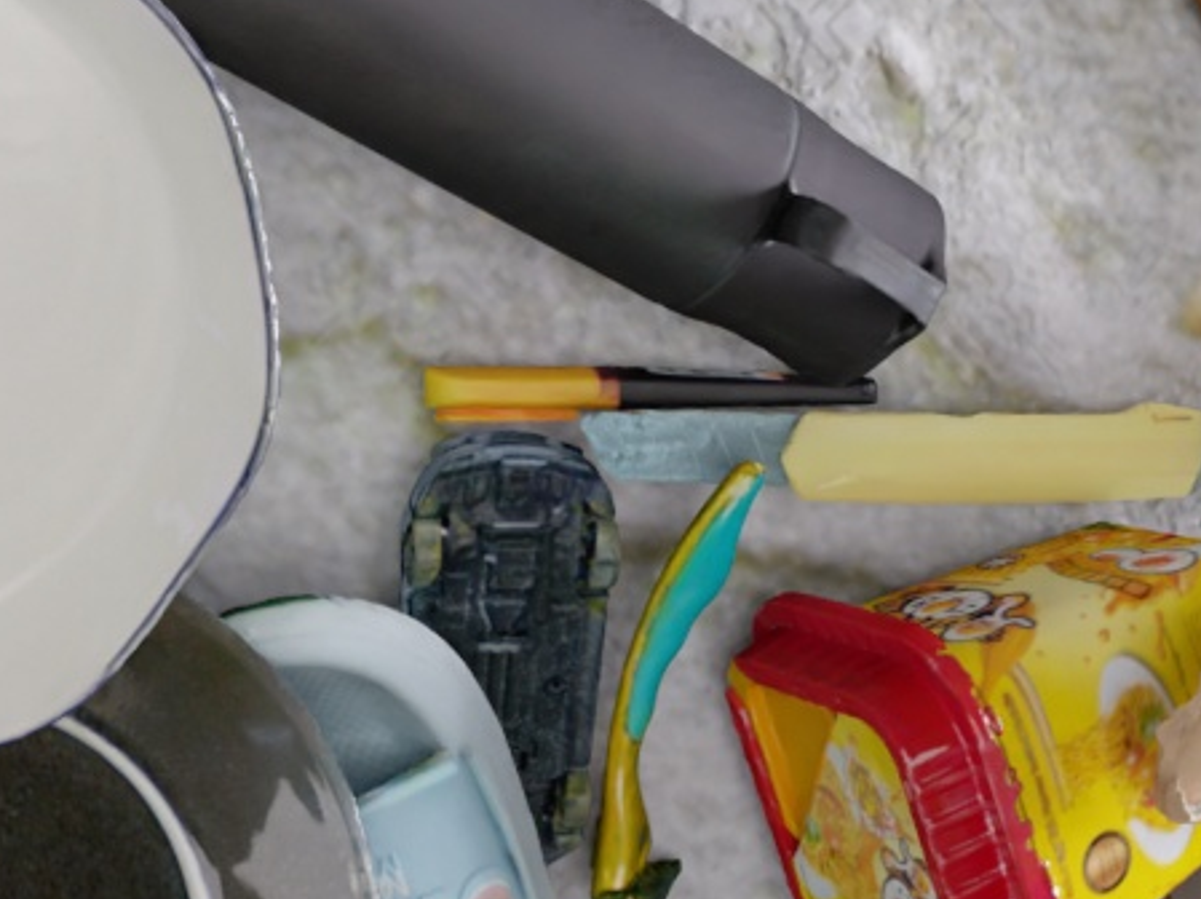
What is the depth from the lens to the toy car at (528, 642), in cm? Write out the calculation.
Edge pixels: (591, 460), (547, 858)
Physical size parallel to the image plane ≈ 10.4 cm
Size in pixels = √((591 − 547)² + (858 − 460)²) = 400 px
Focal length ≈ 2450 px
Distance = focal length × physical size ÷ size in pixels = 2450 × 10.4 ÷ 400 = 63.7 cm
